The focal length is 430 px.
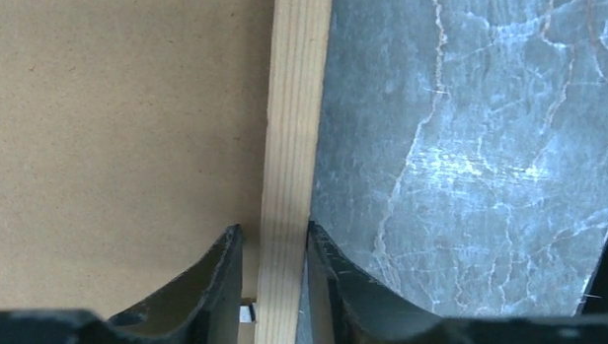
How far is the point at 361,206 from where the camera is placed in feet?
0.496

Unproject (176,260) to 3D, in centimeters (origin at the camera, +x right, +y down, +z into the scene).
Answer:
(-4.8, 3.4, 15.8)

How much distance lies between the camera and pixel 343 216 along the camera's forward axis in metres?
0.154

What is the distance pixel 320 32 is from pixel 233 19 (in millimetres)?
29

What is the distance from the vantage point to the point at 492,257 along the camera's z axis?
0.153 m

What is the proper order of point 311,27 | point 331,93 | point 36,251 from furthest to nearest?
point 36,251
point 331,93
point 311,27

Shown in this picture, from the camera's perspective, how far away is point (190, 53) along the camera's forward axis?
132 mm

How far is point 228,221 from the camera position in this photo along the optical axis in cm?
15.2

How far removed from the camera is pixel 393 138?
14.1cm

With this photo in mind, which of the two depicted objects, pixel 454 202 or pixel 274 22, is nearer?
pixel 274 22

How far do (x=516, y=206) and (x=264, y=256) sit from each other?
0.086 meters

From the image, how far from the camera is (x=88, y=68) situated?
0.135m

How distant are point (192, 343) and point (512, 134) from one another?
4.97 inches

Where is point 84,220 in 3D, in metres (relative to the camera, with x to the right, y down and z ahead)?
(-0.083, 0.018, 0.155)

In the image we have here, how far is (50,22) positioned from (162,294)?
99 millimetres

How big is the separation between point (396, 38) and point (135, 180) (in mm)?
98

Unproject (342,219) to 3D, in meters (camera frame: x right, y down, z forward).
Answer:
(0.014, 0.017, 0.154)

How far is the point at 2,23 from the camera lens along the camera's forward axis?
0.431 ft

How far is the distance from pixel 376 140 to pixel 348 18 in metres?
0.039

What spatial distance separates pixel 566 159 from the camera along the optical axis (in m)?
0.138

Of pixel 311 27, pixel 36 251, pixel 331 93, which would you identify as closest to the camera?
pixel 311 27

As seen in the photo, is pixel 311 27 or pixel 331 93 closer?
pixel 311 27
